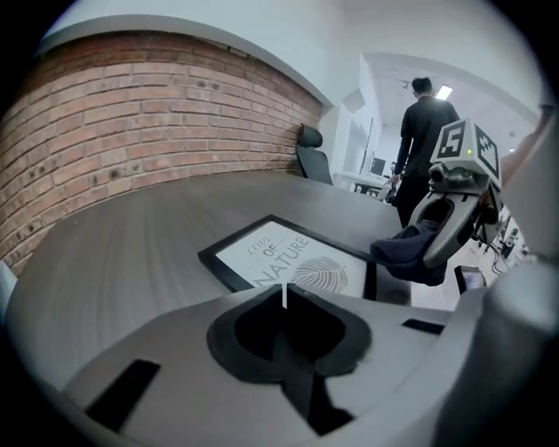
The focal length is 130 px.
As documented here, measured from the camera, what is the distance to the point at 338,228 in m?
0.266

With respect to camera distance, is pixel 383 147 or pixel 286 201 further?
pixel 383 147

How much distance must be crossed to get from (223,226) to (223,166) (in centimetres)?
56.4

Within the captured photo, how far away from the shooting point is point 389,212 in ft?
1.345

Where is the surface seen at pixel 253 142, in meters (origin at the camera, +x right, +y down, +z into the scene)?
(-0.172, -0.483, 0.733)

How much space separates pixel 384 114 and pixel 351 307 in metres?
4.331

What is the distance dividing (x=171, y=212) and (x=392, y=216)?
65.5 cm

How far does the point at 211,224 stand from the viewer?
23.1 centimetres

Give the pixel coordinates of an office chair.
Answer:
(313, 157)

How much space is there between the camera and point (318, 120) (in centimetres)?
111.5

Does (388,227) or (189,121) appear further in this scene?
(189,121)

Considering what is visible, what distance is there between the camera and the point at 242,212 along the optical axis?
0.285 metres

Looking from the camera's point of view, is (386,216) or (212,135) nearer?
(386,216)

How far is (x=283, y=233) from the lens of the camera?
0.217 meters

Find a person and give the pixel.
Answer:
[426, 122]

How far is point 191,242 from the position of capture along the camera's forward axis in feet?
0.595

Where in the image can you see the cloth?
[408, 256]

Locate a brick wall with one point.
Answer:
[148, 113]

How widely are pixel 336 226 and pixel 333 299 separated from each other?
21.9cm

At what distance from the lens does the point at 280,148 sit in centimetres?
92.0

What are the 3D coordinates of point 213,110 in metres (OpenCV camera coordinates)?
(-0.328, -0.534, 0.482)
